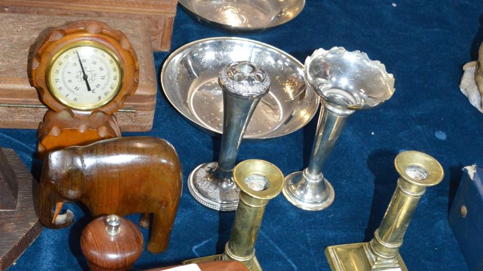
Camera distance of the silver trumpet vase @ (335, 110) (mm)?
The camera is 1055 mm from the silver trumpet vase @ (335, 110).
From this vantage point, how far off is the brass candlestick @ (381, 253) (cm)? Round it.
107 cm or so.
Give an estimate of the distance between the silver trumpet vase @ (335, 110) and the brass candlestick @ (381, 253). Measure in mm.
Just about 133 mm.
